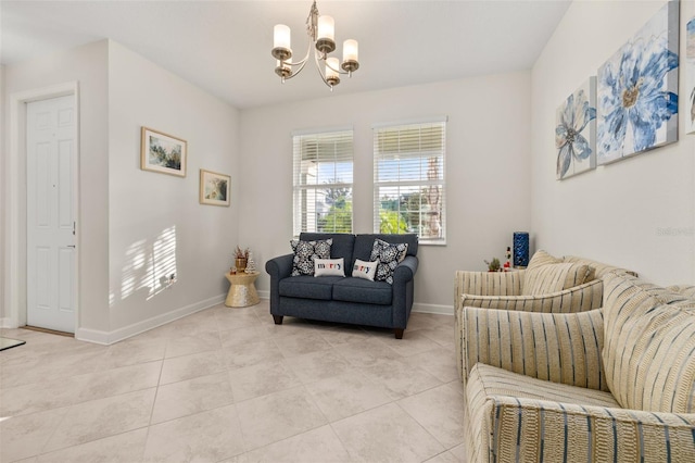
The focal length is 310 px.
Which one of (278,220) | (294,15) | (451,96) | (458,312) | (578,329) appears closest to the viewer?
(578,329)

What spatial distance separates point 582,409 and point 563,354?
2.11 ft

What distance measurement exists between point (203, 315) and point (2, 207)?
2.34 m

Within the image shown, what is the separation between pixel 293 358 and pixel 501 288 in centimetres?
171

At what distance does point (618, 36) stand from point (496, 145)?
70.5 inches

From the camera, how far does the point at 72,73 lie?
297cm

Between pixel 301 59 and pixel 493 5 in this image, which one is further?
pixel 301 59

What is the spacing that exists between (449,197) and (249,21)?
8.81 ft

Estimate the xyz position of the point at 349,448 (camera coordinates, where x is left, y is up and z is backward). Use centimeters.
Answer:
(-1, -104, -149)

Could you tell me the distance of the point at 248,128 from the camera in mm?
4586

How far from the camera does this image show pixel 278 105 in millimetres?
4410

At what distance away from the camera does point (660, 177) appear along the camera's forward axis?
56.9 inches

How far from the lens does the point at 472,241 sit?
11.9ft

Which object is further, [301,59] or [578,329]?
[301,59]

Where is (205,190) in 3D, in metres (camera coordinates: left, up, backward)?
(1.82, 0.52, -3.98)

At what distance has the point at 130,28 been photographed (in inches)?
105

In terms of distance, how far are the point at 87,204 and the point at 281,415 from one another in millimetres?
2697

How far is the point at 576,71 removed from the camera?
231 cm

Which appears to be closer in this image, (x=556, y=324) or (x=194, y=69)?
(x=556, y=324)

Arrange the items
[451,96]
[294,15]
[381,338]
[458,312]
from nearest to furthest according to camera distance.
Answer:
[458,312] < [294,15] < [381,338] < [451,96]

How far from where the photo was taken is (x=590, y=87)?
6.66 feet

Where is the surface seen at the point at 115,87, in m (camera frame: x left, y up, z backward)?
(2.16, 1.34, -2.88)

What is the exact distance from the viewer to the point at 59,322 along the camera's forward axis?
315 cm
